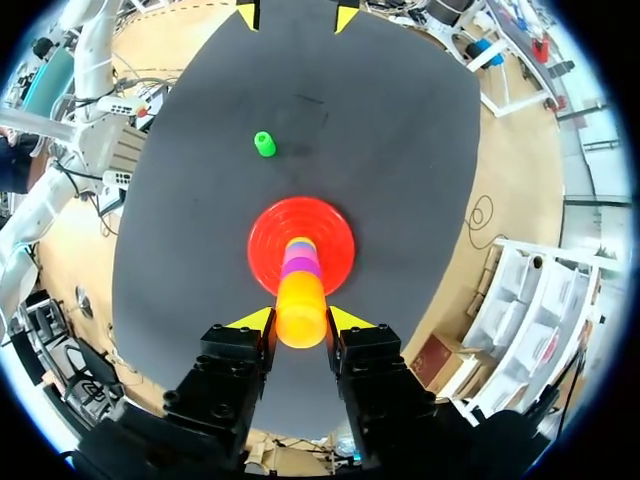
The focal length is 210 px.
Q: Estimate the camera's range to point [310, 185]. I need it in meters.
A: 0.337 m
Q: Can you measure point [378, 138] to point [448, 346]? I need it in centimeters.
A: 132.0 cm
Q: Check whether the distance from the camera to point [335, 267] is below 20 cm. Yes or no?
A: no
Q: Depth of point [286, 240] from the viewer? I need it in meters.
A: 0.323 m
